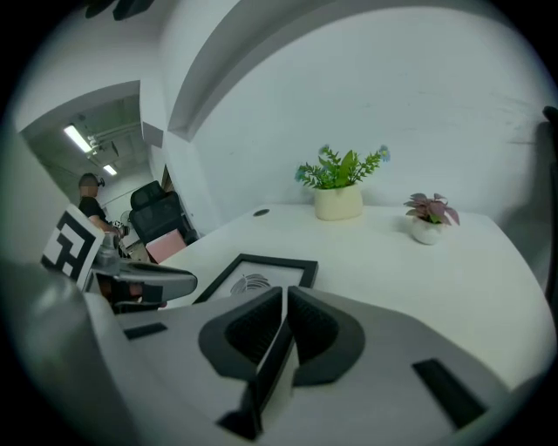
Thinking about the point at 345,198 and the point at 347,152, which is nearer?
the point at 345,198

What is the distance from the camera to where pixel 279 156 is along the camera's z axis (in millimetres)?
457

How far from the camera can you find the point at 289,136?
0.397 metres

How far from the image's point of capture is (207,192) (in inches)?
40.20

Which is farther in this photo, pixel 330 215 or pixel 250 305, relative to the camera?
pixel 330 215

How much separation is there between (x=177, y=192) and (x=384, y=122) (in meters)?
1.345

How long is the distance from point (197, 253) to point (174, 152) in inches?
38.74

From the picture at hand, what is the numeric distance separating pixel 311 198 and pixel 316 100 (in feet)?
1.019

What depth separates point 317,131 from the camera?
33.7cm

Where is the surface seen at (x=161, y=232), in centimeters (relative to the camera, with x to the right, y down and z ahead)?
(-100.8, 9.2, 87.1)

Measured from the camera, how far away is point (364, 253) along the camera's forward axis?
0.627 feet

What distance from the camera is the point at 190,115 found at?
67.0 centimetres

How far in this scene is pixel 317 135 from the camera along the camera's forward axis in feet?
1.129

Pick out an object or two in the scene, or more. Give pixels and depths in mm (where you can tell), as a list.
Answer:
- cream pot (337, 203): 287 mm
- smaller white pot (426, 231)
- green leafy plant (341, 170): 281 mm

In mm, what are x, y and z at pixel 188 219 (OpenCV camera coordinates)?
(-828, -11, 1021)

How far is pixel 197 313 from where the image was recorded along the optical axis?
57 mm

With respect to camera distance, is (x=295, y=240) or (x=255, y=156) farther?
(x=255, y=156)

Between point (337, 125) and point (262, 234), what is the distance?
0.365 meters
